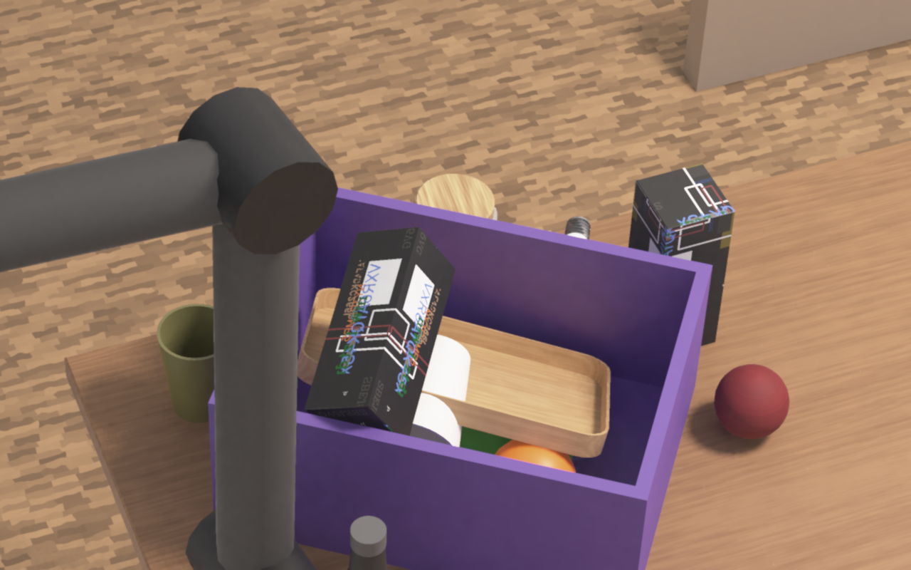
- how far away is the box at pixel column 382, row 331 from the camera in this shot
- 2.40 metres
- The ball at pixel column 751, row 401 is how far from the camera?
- 2.57 metres
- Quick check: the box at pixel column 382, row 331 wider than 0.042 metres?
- yes
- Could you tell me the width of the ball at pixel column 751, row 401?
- 0.07 metres
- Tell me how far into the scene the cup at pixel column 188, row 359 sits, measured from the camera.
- 2.53 metres
